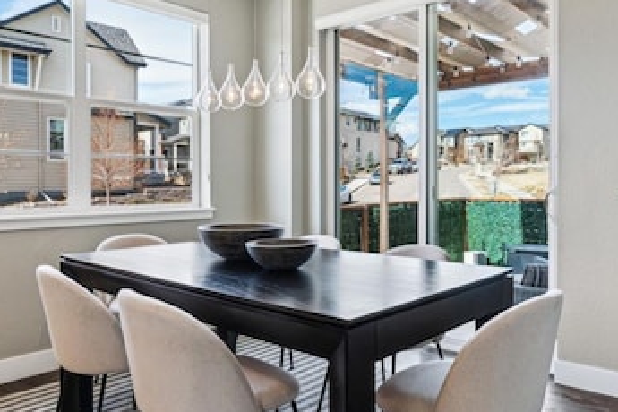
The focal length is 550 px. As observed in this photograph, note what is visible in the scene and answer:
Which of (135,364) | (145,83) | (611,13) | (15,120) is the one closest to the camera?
(135,364)

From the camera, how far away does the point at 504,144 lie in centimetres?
338

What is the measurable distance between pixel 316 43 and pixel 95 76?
166cm

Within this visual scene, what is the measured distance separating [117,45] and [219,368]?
2922 mm

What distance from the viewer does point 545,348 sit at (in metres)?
1.55

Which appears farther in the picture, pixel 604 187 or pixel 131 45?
pixel 131 45

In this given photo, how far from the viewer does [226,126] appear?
4.37m

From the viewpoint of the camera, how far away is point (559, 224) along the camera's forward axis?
9.95ft

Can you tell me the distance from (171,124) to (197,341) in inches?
113

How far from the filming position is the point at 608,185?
2.85 metres

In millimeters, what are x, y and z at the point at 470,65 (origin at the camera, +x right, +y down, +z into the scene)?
(1063, -925, 3526)

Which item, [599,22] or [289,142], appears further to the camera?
[289,142]

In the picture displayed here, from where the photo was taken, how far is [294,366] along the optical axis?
332 centimetres

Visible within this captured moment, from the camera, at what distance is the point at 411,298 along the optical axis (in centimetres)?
162

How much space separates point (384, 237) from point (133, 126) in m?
1.97

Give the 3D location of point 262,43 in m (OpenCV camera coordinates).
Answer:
(-0.37, -1.34, 4.52)

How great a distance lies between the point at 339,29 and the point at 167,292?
295cm

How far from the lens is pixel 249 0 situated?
4.51 m

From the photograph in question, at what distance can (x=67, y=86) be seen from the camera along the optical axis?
3525 millimetres

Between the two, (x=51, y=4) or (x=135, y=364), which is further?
(x=51, y=4)

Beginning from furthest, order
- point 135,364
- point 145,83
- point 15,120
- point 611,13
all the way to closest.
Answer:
point 145,83
point 15,120
point 611,13
point 135,364

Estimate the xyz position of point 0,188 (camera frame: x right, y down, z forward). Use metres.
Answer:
(-1.78, -0.10, 3.29)

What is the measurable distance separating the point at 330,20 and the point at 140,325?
127 inches
